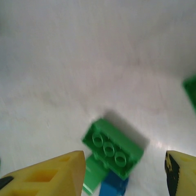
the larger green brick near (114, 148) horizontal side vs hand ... left
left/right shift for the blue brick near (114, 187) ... left by 0.011 m
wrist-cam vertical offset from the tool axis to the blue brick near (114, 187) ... down by 0.091 m
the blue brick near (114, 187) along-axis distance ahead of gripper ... 0.045 m
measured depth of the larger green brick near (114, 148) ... 0.170 m
